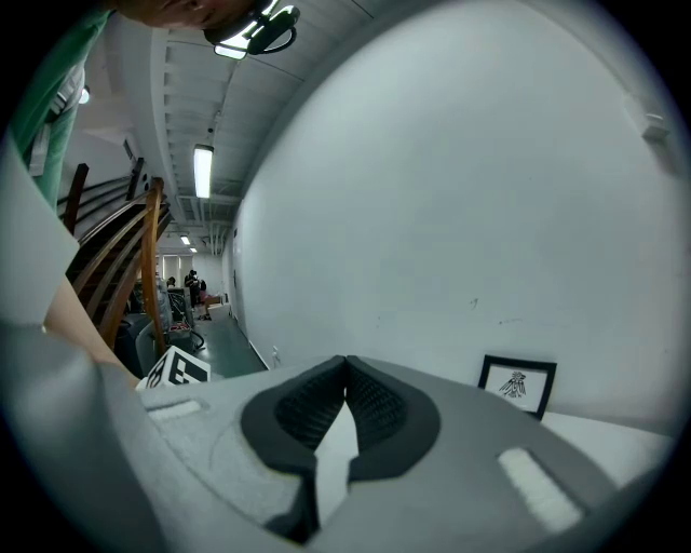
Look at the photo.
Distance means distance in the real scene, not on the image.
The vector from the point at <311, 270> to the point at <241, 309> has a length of 2.293 m.
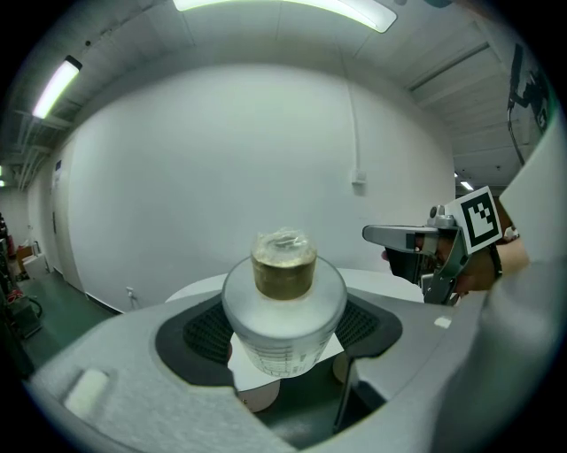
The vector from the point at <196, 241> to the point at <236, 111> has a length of 0.824 m.
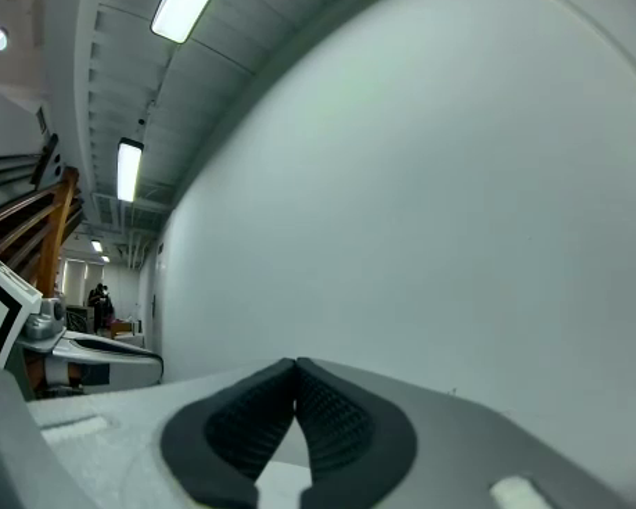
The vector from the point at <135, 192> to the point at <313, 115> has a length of 2.392 m.
